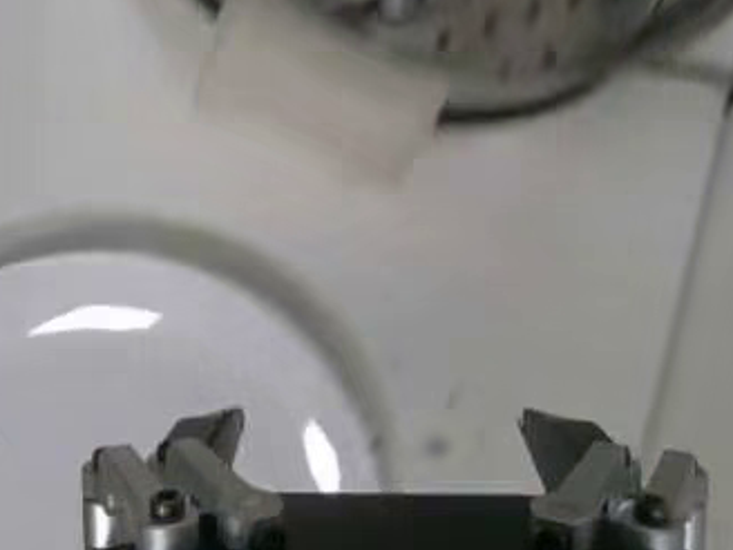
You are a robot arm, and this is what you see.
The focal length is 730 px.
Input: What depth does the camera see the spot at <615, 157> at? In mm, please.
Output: Estimated at 517 mm.
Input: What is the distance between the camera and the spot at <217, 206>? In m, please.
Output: I'd say 0.440 m.
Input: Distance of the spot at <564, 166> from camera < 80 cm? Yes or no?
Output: Yes
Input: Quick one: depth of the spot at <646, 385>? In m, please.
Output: Estimated at 0.519 m.
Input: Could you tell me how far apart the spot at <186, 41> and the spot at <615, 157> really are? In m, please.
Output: Roughly 0.301 m in a straight line.
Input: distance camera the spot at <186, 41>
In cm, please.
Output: 43.5 cm from the camera.
